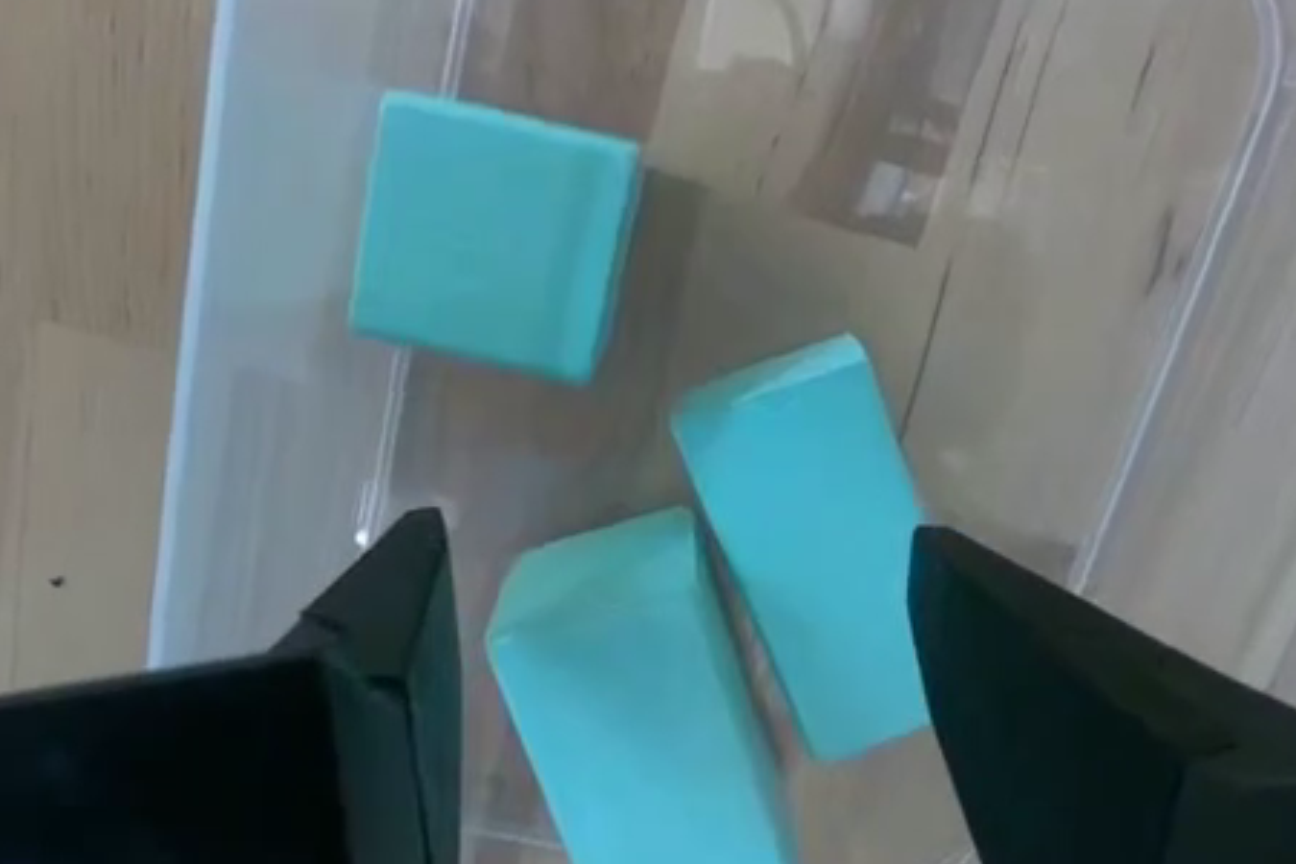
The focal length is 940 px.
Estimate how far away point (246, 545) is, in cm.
15.4
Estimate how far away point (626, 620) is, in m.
0.119
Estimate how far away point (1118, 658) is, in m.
0.072
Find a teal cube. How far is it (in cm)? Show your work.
Position in the image: (499, 205)
Edges: (367, 209), (620, 265)
Size in the image = sqrt((620 - 367)**2 + (265 - 209)**2) = 259 px
Actual size ~ 3.0 cm
Distance = focal length * actual size / size in the image = 940 * 3.0 / 259 = 10.9 cm
